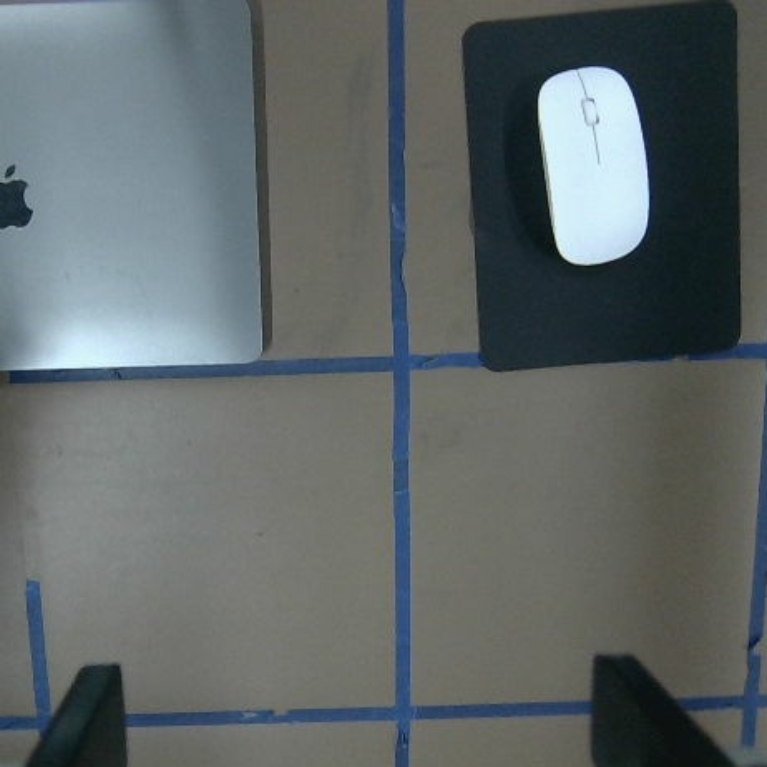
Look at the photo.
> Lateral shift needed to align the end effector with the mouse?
The lateral move that lines the hand up with the mouse is 15.9cm to the right.
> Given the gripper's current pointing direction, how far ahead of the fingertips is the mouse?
Ignoring sideways offset, the mouse is ahead of the fingertips along the gripper's pointing direction by 30.8cm.
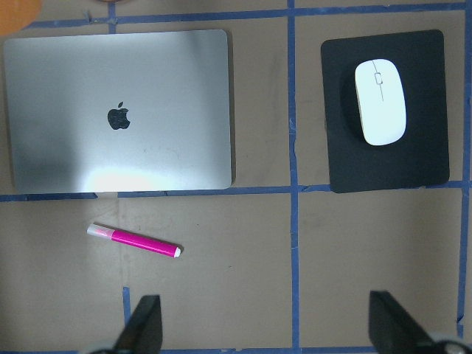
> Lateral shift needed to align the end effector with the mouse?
The lateral move that lines the hand up with the mouse is 17.0cm to the right.
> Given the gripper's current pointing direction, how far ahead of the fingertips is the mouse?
Ignoring sideways offset, the mouse is ahead of the fingertips along the gripper's pointing direction by 30.1cm.
